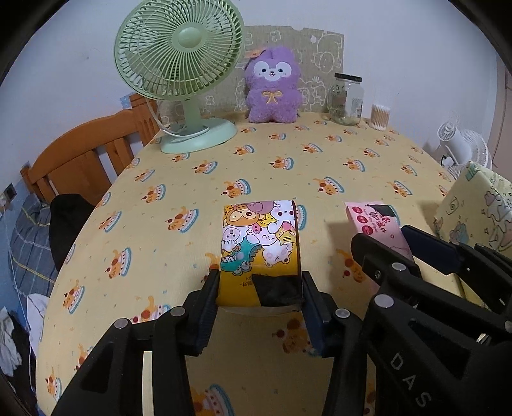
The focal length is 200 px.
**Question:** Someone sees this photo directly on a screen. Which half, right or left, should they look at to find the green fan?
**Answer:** left

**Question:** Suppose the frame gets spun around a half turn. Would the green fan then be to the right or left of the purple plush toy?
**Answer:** right

